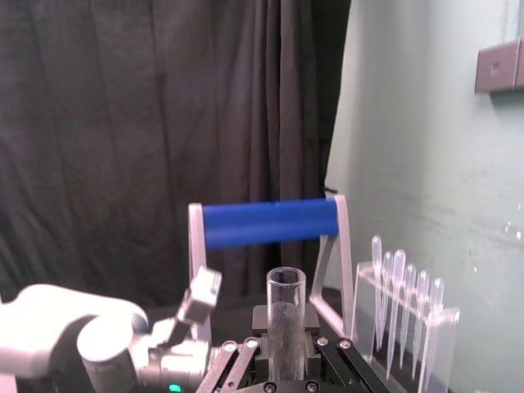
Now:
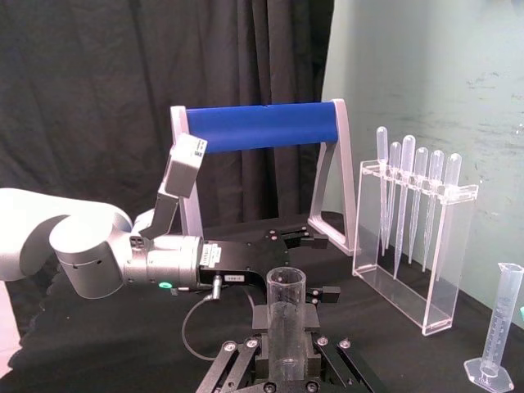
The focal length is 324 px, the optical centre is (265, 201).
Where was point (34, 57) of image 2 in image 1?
[66, 124]
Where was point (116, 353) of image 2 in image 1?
out of view
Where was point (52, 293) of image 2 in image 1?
[65, 372]
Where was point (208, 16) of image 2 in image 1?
[225, 97]
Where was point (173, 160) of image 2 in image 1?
[193, 297]
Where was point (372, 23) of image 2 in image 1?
[374, 107]
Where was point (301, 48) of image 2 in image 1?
[308, 135]
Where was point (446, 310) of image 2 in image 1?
out of view
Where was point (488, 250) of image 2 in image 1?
[485, 338]
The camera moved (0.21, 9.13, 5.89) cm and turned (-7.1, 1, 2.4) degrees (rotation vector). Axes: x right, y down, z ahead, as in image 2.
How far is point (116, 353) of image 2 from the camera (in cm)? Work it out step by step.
In image 1: out of view, so can't triangulate
Estimated depth ≈ 40.2 cm
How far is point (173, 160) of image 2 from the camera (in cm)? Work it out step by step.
In image 1: (193, 297)
Lens distortion: small
Corrected for the turn = (193, 297) rotated by (7.1, -1, -2.4) degrees = (192, 258)
Shift in y = 258 - 160 = 98 px
Pixels from centre = 258 - 201 = 57 px
Depth = (focal length · move down - pixels from centre · move ahead) / shift = (324 · 9.13 - 57 · 5.89) / 98 = (2958.12 - 335.73) / 98 = 2622.39 / 98 = 26.8 cm
